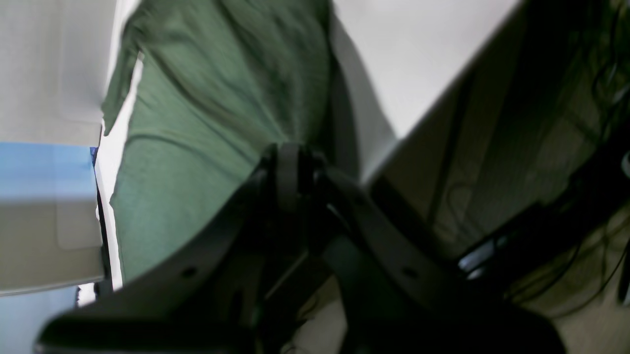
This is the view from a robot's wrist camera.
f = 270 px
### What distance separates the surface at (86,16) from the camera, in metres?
0.599 metres.

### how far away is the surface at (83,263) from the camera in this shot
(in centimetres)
72.1 centimetres.

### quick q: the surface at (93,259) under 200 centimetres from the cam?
Yes.

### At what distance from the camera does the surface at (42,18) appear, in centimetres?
56.8 centimetres.

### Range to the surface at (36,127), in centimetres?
71.1 centimetres.

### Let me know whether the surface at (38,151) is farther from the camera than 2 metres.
No.

